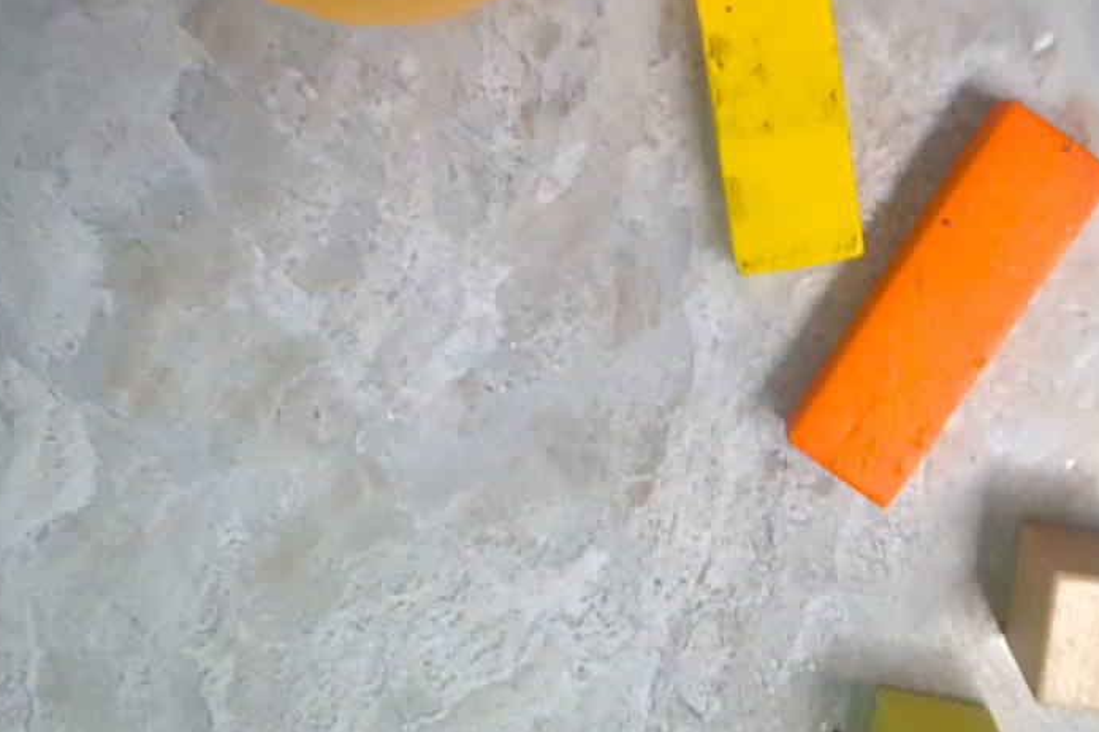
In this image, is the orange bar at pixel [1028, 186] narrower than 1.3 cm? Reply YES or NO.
NO
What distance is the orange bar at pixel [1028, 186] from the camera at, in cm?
The distance between the lens and the orange bar at pixel [1028, 186] is 23.6 cm.
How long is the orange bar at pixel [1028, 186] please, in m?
The estimated length of the orange bar at pixel [1028, 186] is 0.088 m.
